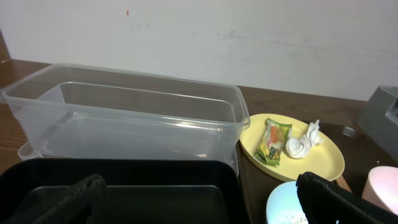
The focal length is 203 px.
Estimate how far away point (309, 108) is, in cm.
54.3
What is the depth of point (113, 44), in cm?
56.4
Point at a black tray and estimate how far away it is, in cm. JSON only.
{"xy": [125, 187], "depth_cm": 27.1}
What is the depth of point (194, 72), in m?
0.60
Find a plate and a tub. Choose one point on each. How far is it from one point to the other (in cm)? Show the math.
Plate: pixel (326, 163), depth ≈ 35.0 cm
Tub: pixel (125, 112), depth ≈ 24.4 cm
Offset in the image plane ≈ 32.4 cm
Depth offset = 35.0 - 24.4 = 10.6 cm
Distance = sqrt(offset in the image plane^2 + depth offset^2) = sqrt(32.4^2 + 10.6^2) = 34.1 cm
